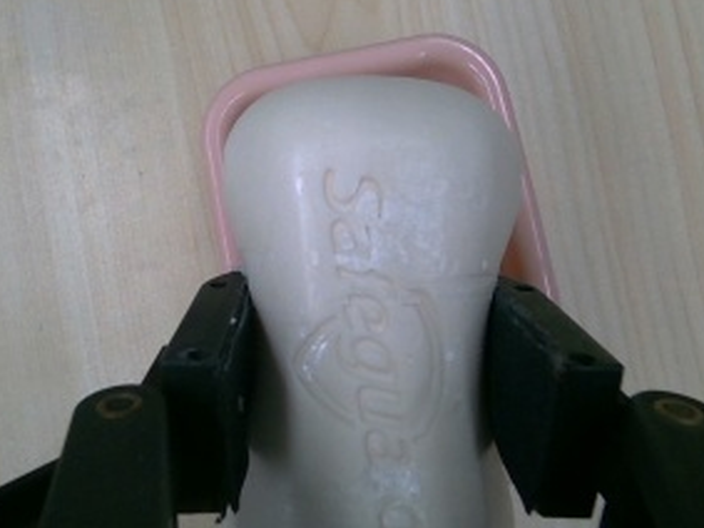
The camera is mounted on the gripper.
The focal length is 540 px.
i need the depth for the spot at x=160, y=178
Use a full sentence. The distance between the lens and the spot at x=160, y=178 is 173 millimeters.
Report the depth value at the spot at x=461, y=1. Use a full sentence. The camera is separated from the spot at x=461, y=1 by 184 millimeters.
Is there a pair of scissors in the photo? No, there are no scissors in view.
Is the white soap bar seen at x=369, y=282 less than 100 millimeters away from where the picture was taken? Yes.
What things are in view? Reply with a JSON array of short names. ["white soap bar", "pink soap dish", "light wooden surface", "black gripper fingers"]
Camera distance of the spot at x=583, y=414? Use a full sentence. The distance from the camera to the spot at x=583, y=414 is 67 millimeters.
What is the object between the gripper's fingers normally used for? It is normally used for washing hands and the body.
